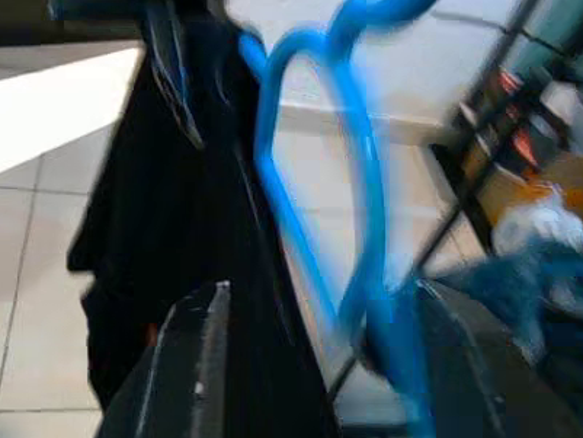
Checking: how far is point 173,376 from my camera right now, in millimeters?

79 mm

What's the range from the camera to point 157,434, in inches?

2.8 in

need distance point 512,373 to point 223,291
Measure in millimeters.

50 mm

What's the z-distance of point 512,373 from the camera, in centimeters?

8.1 cm

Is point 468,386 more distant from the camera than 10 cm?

No

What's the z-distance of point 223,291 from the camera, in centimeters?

10.5 cm

